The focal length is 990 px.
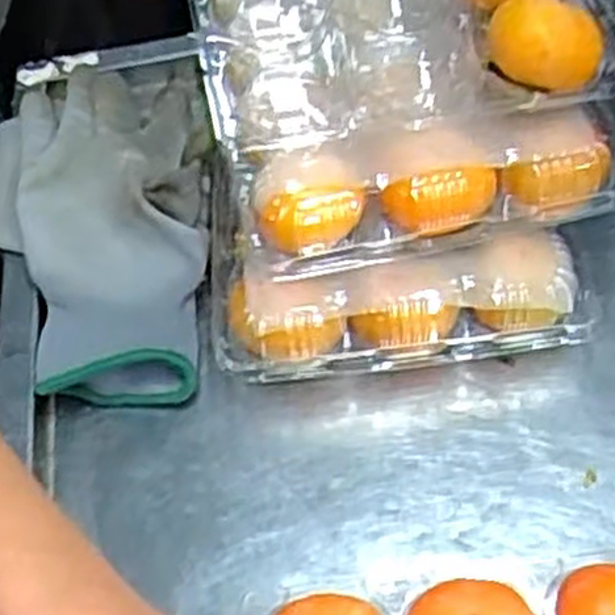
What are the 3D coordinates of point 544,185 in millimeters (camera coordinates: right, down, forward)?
(100, -51, 415)

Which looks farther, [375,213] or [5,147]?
[5,147]

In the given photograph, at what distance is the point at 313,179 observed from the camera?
1.420 feet

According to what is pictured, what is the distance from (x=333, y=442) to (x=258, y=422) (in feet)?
0.120

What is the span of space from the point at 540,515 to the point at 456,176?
14.7 cm

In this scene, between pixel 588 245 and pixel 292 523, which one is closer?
pixel 292 523

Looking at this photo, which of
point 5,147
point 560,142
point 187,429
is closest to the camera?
point 560,142

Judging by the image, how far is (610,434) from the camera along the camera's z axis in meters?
0.430

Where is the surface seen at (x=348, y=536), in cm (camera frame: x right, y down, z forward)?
(1.7, 9.7, 41.4)

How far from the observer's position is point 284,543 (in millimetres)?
416

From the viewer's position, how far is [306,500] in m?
0.428

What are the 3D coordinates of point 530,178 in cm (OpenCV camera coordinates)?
(9.4, -5.5, 41.5)

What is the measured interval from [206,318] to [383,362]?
0.096m

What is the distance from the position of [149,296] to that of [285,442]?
98mm

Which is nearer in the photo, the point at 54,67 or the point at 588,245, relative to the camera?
the point at 588,245

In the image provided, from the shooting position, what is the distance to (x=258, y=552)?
415 mm

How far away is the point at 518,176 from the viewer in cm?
41.5

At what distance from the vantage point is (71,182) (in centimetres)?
50.2

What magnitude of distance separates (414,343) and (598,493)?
0.102 meters

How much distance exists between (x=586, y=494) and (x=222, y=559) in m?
0.157

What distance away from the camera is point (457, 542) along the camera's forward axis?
0.411m

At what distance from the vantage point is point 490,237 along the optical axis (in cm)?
42.4

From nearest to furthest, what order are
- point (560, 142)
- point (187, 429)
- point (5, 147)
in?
point (560, 142), point (187, 429), point (5, 147)
